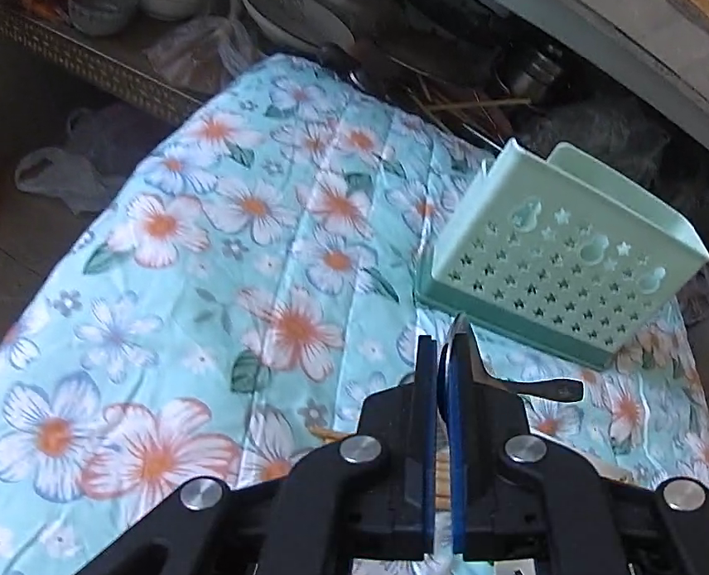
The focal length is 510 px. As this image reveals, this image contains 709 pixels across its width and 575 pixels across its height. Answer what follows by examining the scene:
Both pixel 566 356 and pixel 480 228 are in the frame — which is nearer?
pixel 480 228

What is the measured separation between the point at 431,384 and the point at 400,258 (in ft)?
0.965

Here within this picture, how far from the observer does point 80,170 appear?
85.4cm

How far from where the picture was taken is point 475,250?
13.65 inches

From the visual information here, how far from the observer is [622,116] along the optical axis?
657 millimetres

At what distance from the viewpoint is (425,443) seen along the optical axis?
8.9 centimetres

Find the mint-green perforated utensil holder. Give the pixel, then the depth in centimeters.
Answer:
(557, 259), 34.1 centimeters

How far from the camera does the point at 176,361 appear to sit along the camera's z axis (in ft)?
0.846

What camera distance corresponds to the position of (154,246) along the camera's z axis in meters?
0.294

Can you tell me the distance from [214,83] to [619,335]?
0.567 metres

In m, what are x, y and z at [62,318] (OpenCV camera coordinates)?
(-0.163, 0.021, 0.249)

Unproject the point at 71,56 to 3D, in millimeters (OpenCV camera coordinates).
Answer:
(-425, -309, 599)

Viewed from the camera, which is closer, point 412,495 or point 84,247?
point 412,495

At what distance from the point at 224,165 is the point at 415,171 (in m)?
0.188

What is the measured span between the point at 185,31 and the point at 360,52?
0.257 metres

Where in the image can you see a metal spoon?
(508, 385)

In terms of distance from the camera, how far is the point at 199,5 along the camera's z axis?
0.659m

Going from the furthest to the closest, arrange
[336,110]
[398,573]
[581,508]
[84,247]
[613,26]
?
1. [336,110]
2. [613,26]
3. [84,247]
4. [398,573]
5. [581,508]

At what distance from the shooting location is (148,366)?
25.2 centimetres
